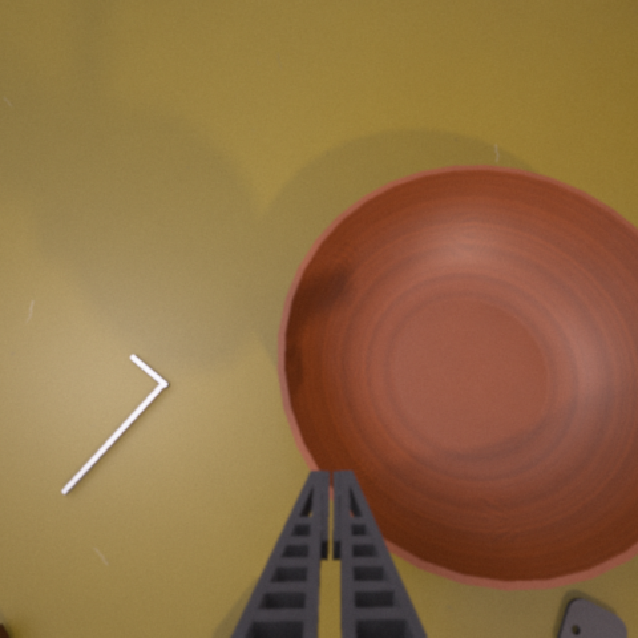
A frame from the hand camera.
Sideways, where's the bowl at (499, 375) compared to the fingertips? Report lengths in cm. 8.6 centimeters to the right.
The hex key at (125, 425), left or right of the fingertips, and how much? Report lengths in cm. 10.4 centimeters to the left.
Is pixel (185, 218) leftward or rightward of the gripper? Left.
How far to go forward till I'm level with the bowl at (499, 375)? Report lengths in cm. 9.1 centimeters.
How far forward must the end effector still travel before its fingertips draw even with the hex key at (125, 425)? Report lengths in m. 0.081 meters.
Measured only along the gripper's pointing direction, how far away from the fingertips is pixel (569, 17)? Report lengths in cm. 25.4 centimeters.
